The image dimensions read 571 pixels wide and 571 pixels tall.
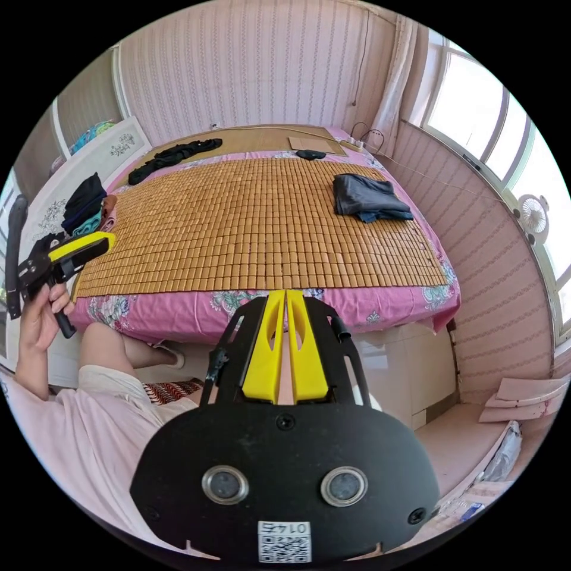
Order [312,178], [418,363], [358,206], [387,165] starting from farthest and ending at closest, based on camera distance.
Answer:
[387,165] > [418,363] > [312,178] > [358,206]

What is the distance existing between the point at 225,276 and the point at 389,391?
1.094 metres

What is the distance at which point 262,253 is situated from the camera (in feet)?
1.556

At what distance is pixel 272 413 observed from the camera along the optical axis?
1.83 inches

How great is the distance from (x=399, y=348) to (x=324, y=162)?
1.225 m

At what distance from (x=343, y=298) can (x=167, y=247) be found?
23.38 inches

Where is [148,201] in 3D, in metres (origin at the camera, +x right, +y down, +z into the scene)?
(-0.701, -0.462, 0.606)

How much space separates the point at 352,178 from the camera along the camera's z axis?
601 millimetres

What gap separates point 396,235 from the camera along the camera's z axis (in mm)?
544

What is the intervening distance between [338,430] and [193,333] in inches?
18.63

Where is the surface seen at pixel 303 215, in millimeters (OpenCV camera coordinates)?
(62, -270, 550)

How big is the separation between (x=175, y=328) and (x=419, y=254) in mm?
870

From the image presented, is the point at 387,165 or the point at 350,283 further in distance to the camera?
the point at 387,165

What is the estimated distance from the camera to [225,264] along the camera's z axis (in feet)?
1.499

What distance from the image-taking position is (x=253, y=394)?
0.190 ft

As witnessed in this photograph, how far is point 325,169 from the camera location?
0.726 m

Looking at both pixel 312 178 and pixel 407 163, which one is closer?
pixel 312 178

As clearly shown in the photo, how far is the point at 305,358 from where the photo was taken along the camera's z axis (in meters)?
0.071

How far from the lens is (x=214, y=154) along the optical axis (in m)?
0.809

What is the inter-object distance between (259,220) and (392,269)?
469 millimetres

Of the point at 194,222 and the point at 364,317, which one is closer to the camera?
the point at 364,317

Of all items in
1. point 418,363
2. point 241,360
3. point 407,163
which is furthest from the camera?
point 407,163

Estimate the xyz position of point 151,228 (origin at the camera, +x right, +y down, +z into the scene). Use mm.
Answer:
(-555, -265, 526)
